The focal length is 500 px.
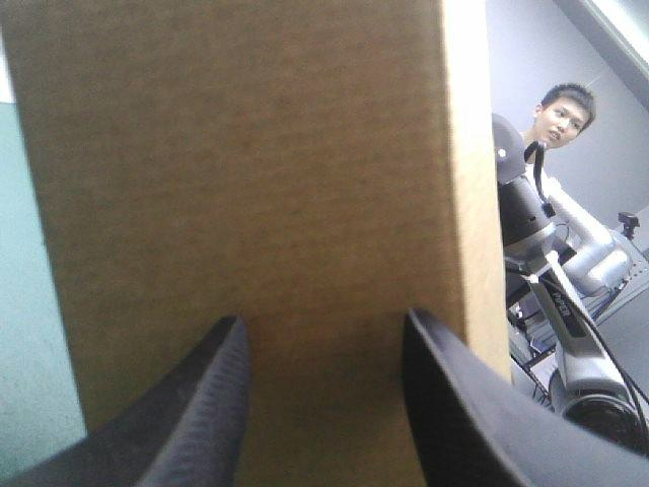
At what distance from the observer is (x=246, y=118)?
0.373ft

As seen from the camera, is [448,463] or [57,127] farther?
[57,127]

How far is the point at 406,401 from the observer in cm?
11.6

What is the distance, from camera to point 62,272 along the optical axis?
12.3 centimetres

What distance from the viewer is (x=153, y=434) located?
0.07 m

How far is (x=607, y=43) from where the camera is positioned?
2814mm

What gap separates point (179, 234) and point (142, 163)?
0.061ft

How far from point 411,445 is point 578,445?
66 mm

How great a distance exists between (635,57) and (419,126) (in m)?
3.25

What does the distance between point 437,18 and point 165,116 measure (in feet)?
0.21

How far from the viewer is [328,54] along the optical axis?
11.0cm

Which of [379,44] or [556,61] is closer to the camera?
[379,44]

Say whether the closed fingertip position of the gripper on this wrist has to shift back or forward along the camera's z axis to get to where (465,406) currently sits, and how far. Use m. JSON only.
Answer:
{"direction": "back", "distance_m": 0.043}

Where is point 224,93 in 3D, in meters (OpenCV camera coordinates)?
(-0.022, -0.028, 0.113)

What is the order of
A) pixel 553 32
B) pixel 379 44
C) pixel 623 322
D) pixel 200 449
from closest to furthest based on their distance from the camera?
pixel 200 449, pixel 379 44, pixel 623 322, pixel 553 32

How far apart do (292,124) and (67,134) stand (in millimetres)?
52

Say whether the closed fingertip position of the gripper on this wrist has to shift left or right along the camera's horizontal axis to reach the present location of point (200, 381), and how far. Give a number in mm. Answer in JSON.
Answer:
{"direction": "left", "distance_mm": 22}

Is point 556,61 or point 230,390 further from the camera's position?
point 556,61

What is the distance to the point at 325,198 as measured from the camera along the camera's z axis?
0.381 feet

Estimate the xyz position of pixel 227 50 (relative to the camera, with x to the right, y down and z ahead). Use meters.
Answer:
(-0.021, -0.037, 0.111)

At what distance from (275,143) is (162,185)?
0.03m

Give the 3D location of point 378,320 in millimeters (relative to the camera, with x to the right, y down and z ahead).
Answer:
(14, 24, 120)

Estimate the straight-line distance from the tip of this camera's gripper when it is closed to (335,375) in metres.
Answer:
0.008

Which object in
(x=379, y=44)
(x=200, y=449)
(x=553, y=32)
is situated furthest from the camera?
(x=553, y=32)

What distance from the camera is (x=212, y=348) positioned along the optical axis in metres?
0.10

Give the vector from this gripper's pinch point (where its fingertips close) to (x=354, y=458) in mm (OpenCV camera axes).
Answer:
(7, 29, 7)

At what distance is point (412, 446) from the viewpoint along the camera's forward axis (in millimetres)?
125
